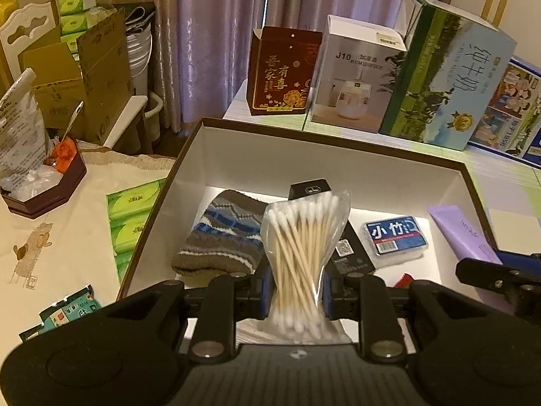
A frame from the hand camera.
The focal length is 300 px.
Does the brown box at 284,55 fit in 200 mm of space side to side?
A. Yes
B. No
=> A
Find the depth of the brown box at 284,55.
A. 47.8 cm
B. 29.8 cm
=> A
